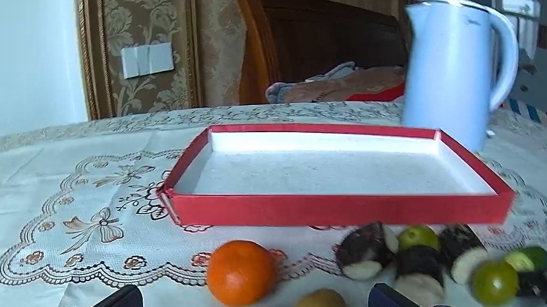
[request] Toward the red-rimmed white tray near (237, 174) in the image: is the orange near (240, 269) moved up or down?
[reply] Up
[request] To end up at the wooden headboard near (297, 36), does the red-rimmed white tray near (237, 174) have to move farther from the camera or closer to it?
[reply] Farther
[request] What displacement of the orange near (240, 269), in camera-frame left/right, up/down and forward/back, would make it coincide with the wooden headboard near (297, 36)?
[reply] 19.1cm right, 76.4cm up, 119.6cm forward
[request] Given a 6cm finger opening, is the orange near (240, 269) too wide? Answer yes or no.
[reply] No
